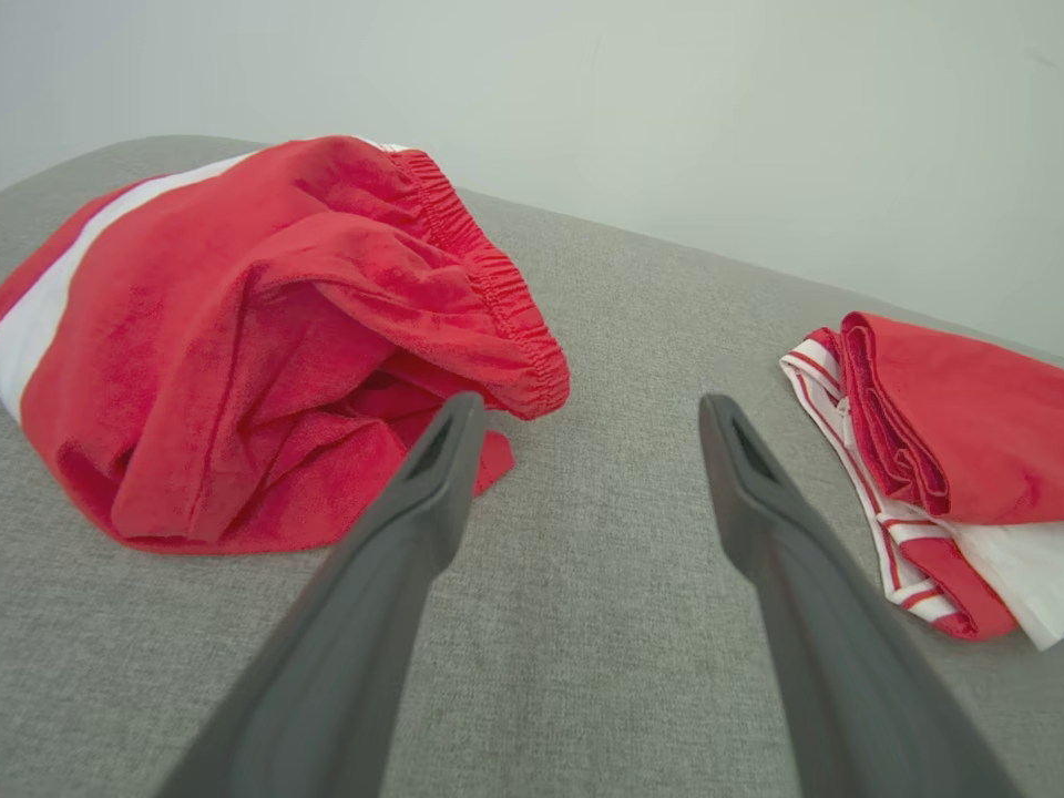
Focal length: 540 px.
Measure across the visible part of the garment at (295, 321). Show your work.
True span ≈ 14.4 cm
Edge pixels: (50, 468), (470, 217)
Span in the image = √((470 − 50)² + (468 − 217)²) = 489 px
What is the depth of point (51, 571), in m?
0.13
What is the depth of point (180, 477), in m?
0.13
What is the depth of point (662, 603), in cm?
17.9
